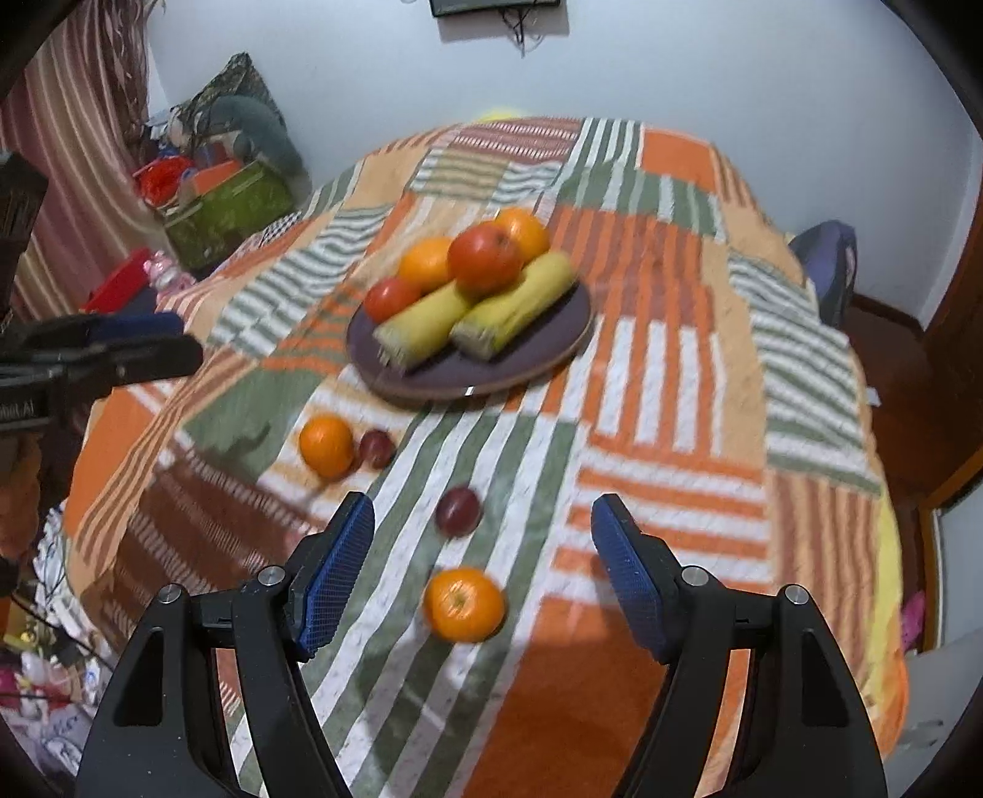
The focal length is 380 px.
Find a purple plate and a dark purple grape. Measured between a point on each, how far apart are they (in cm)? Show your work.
Purple plate: pixel (558, 333), depth ≈ 25.7 cm
Dark purple grape: pixel (459, 508), depth ≈ 17.9 cm
Difference in the image plane ≈ 11.9 cm
Depth difference = 25.7 - 17.9 = 7.8 cm
Straight-line distance = sqrt(difference in the image plane^2 + depth difference^2) = sqrt(11.9^2 + 7.8^2) = 14.2 cm
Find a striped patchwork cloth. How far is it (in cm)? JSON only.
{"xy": [711, 402], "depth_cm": 20.6}
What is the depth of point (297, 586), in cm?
6.9
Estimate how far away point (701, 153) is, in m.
0.421
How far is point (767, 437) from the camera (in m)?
0.188
